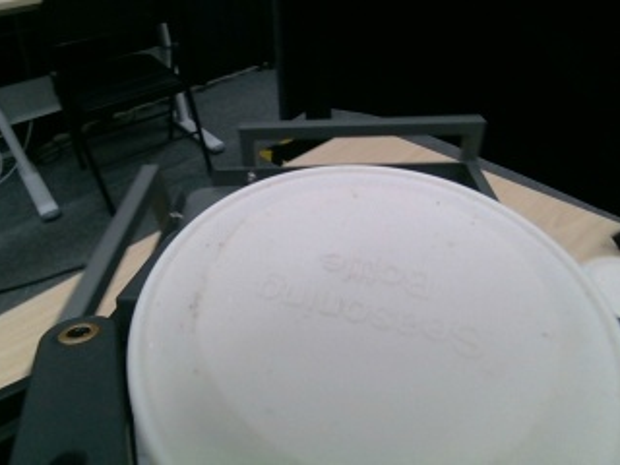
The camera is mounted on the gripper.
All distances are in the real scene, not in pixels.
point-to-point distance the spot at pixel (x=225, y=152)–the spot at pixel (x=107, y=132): 0.86 m
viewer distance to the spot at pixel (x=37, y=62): 2.08 m
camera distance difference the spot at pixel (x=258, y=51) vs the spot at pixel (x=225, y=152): 0.90 m
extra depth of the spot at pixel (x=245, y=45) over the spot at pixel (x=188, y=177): 0.92 m
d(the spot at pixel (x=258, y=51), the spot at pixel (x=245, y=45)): 0.14 m
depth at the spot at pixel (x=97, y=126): 2.58 m
